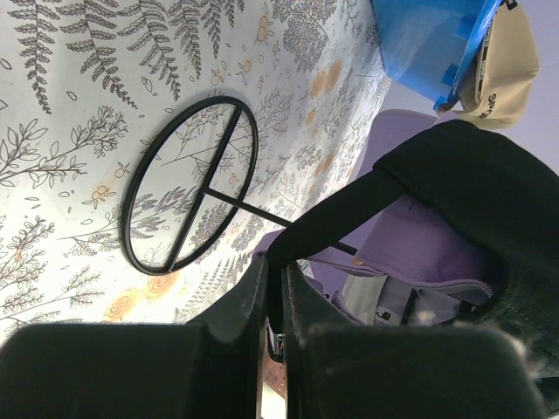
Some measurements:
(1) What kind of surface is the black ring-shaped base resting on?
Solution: It is resting on a light surface printed with a plant design.
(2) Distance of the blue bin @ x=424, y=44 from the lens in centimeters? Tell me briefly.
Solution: 38.9 cm or so.
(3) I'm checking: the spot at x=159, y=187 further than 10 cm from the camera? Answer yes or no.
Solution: Yes.
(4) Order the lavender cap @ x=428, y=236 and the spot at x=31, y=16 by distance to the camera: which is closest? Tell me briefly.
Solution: The spot at x=31, y=16, by the look of it.
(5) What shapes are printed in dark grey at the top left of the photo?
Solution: Fern leaves
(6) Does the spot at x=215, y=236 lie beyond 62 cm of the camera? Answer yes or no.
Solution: No.
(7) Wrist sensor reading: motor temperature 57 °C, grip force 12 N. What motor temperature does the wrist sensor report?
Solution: The wrist sensor reports a motor temperature of 57 °C.
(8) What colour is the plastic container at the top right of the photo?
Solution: The plastic container is blue.
